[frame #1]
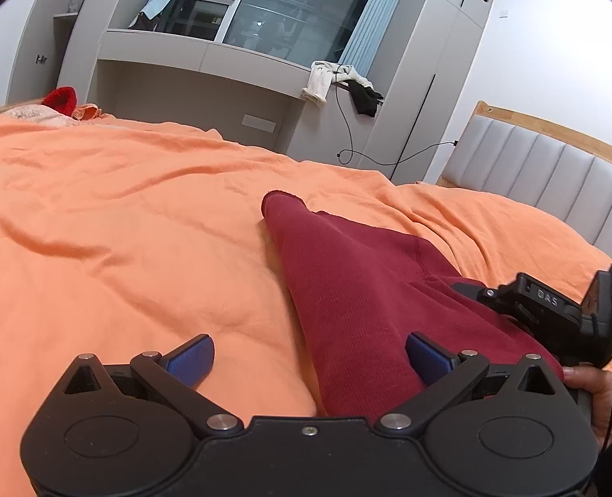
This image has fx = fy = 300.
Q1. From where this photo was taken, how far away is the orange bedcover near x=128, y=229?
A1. 0.22 metres.

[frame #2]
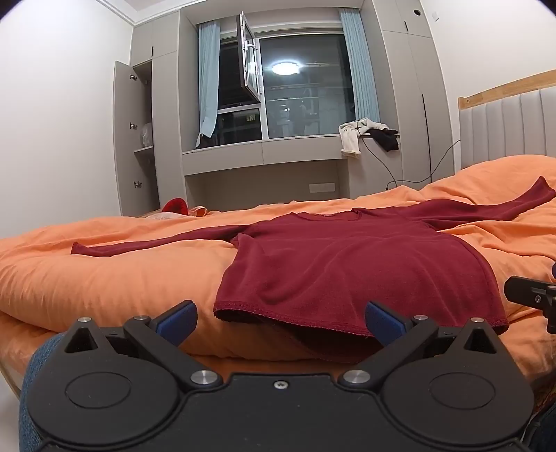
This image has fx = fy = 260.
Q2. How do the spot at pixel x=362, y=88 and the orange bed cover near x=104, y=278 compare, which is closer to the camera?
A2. The orange bed cover near x=104, y=278.

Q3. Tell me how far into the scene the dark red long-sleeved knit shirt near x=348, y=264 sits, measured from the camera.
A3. 0.29 metres.

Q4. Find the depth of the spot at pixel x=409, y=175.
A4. 1.96 metres.

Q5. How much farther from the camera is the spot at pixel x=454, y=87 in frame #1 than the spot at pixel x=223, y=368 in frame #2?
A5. 1.48 metres.

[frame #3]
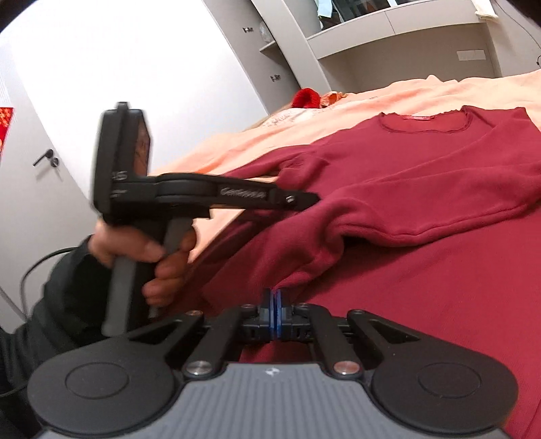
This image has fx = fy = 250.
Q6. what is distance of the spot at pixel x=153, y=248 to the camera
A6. 0.18 metres.

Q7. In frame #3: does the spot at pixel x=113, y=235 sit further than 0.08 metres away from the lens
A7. Yes.

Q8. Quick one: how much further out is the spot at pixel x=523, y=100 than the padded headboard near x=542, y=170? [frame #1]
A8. 0.29 metres.

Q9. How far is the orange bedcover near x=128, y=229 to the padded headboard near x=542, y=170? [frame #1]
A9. 1.43 metres.

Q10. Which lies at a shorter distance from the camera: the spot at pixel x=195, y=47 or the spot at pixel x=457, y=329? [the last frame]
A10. The spot at pixel x=457, y=329.

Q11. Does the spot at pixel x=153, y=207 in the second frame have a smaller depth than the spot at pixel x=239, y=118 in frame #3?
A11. No.

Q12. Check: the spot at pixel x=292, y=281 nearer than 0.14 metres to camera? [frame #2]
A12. No.

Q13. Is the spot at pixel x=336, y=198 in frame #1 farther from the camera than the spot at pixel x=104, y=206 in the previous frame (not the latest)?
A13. No.

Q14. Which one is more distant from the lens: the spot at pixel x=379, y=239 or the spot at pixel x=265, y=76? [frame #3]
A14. The spot at pixel x=265, y=76.

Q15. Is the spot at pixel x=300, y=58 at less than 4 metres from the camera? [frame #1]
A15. Yes.

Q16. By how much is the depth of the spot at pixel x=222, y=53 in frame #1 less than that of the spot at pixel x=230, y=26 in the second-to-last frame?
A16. 0.77 metres.

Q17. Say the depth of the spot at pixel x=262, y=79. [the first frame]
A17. 1.53 metres.

